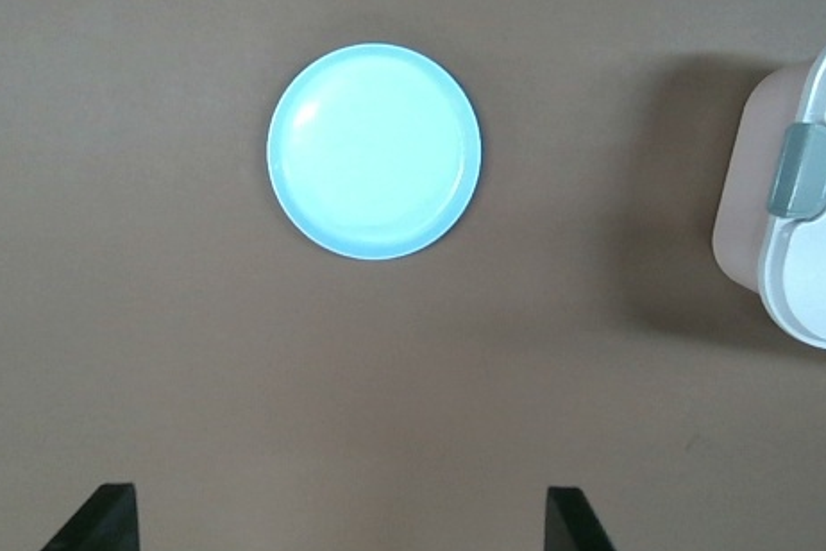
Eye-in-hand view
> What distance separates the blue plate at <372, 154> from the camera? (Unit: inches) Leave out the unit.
24.3
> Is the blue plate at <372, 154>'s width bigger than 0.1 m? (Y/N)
Y.
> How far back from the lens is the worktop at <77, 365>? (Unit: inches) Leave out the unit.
25.8
